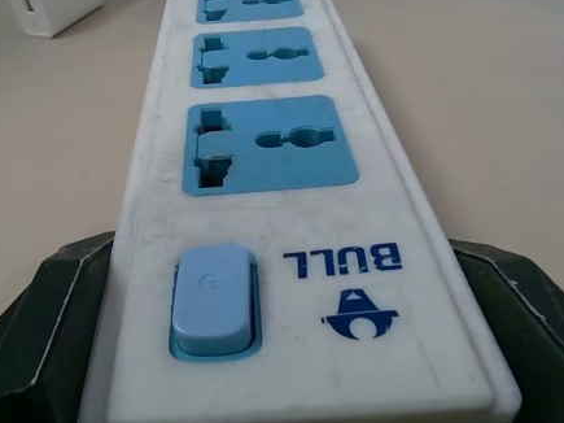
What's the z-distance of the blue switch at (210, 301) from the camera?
About 68 millimetres
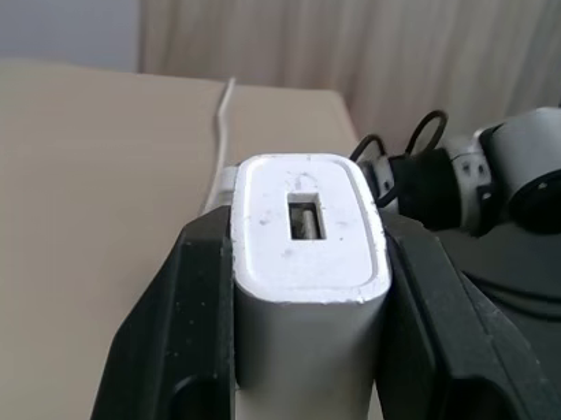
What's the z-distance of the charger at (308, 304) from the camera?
About 70 millimetres
